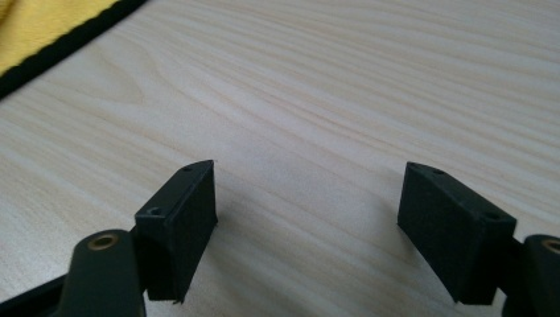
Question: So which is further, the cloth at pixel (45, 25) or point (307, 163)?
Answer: cloth at pixel (45, 25)

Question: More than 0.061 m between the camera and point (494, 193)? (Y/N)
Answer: Y

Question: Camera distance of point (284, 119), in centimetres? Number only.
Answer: 13.1

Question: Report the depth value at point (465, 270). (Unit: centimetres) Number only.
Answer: 6.4

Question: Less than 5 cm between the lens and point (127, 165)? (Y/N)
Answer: N

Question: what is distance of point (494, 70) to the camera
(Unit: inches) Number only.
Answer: 5.8

